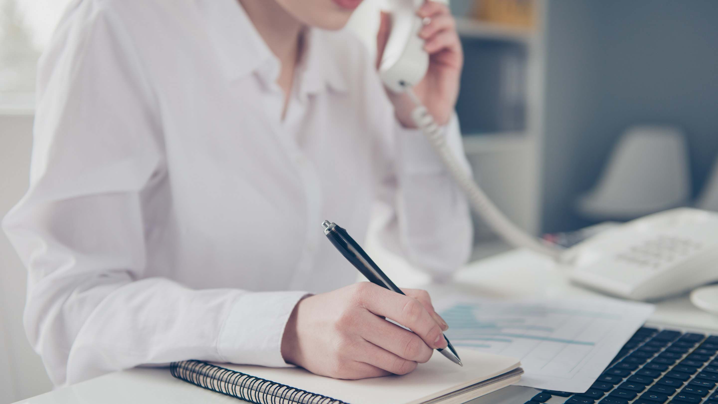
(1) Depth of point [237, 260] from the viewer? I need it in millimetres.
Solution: 785mm
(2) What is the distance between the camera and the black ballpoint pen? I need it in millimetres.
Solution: 556mm
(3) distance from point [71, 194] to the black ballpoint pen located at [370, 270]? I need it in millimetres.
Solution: 232mm
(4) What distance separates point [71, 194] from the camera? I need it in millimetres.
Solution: 631mm
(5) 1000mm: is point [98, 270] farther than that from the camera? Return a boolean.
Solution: False
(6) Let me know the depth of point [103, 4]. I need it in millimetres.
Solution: 699mm
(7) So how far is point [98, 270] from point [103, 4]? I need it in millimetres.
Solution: 215mm
